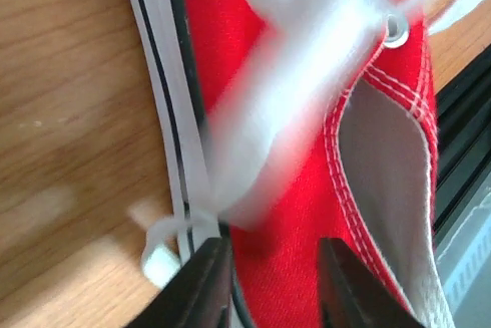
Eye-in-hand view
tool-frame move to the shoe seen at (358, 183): Right by 26 mm, up by 1 mm, forward by 31 mm
